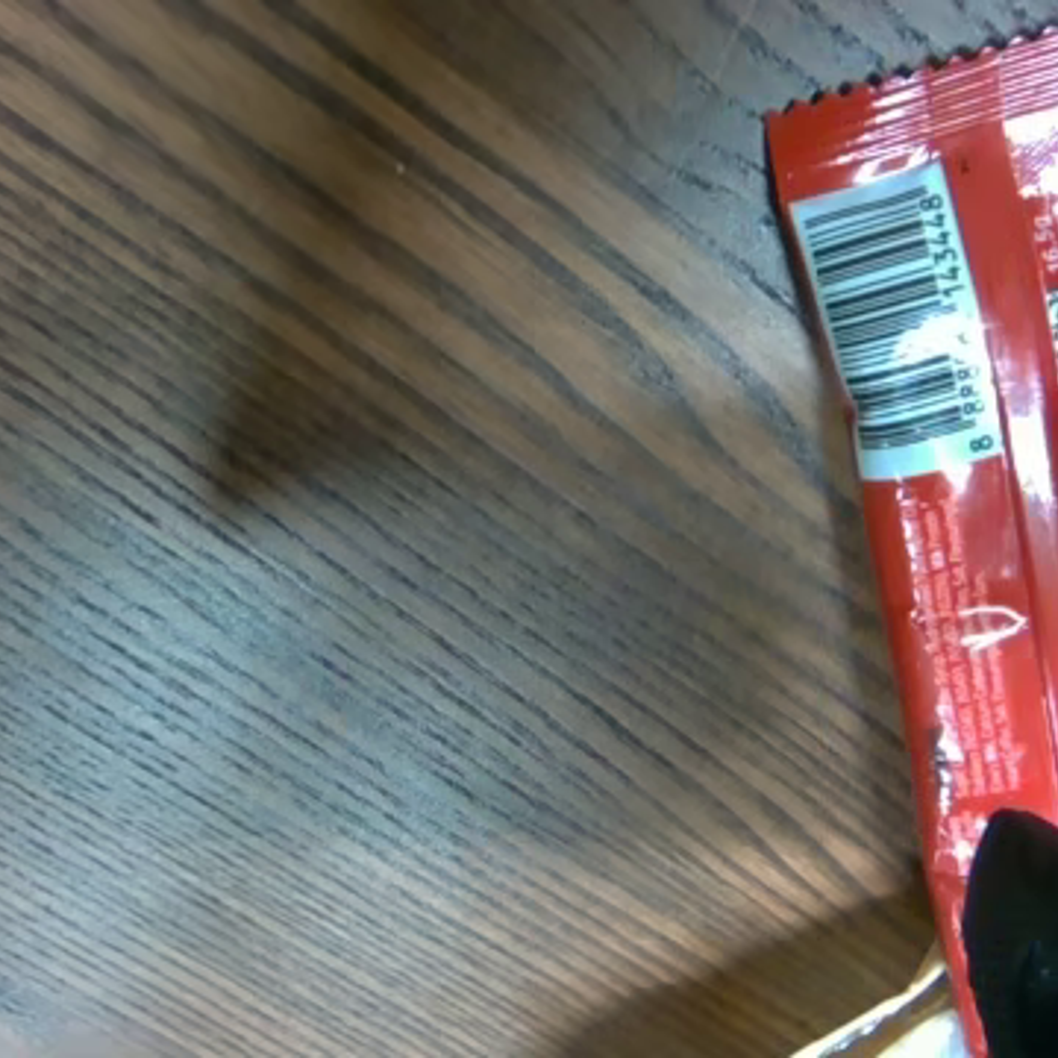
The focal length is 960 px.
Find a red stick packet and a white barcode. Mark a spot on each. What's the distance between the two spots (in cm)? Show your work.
Red stick packet: at (947, 166), depth ~ 10.0 cm
White barcode: at (883, 245), depth ~ 10.3 cm
Gap in the image plane ~ 0.9 cm
Depth gap = 10.3 - 10.0 = 0.3 cm
Straight-line distance = sqrt(gap in the image plane**2 + depth gap**2) = sqrt(0.9**2 + 0.3**2) = 0.9 cm
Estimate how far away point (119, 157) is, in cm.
11.1
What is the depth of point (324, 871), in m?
0.149
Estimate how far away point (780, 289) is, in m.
0.110
